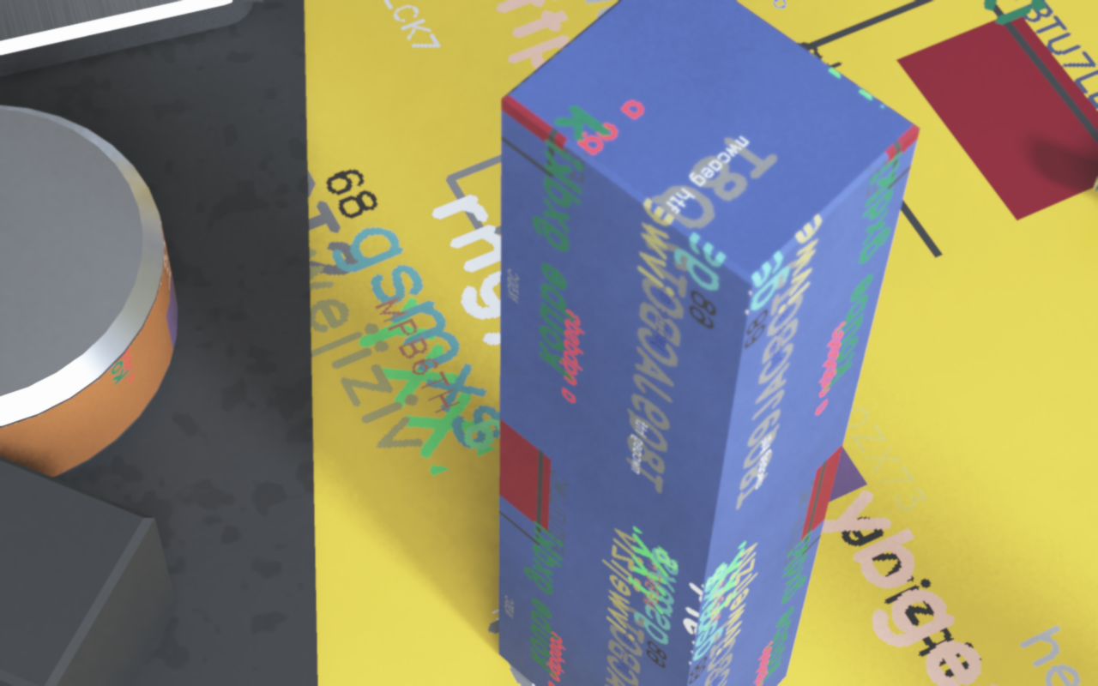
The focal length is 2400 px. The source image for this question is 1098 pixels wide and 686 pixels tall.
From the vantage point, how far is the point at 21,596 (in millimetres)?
460

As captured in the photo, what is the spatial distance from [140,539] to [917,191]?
210mm

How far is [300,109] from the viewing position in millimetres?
577

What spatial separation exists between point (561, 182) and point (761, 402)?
4.8cm

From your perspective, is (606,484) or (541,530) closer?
(606,484)

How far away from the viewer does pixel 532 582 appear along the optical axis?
0.462 m

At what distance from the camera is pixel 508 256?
377mm

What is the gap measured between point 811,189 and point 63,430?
22.2cm

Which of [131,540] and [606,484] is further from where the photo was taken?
[131,540]

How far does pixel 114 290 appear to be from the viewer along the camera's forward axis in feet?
1.661

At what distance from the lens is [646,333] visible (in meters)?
0.360

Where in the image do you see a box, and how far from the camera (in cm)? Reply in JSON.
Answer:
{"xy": [680, 339], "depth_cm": 35.4}

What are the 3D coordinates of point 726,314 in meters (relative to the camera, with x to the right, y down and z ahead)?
(0.025, -0.004, 0.339)

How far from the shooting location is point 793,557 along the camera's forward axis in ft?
1.451

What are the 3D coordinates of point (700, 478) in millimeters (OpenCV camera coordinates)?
(24, 21, 379)

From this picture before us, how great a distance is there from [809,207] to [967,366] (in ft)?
0.717

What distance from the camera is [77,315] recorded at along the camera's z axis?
50.3 centimetres
